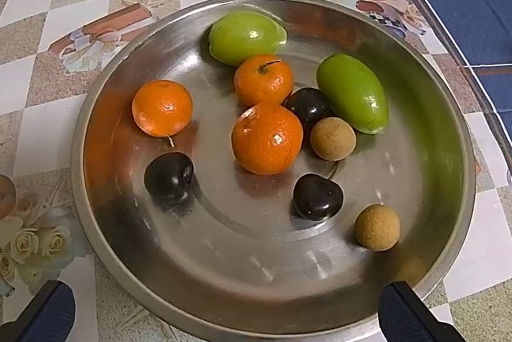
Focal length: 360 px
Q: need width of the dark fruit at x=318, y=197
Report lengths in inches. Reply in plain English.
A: Edge to edge, the dark fruit at x=318, y=197 spans 1.0 in.
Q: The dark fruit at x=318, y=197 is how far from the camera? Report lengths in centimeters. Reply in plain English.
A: In camera coordinates, the dark fruit at x=318, y=197 has a depth of 18.0 cm.
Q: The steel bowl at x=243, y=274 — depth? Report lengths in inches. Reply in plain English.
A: From the viewpoint of this photo, the steel bowl at x=243, y=274 is 7.3 in away.
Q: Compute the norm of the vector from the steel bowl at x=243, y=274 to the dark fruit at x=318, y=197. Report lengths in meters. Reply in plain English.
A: The real-world distance between the steel bowl at x=243, y=274 and the dark fruit at x=318, y=197 is approximately 0.056 m.
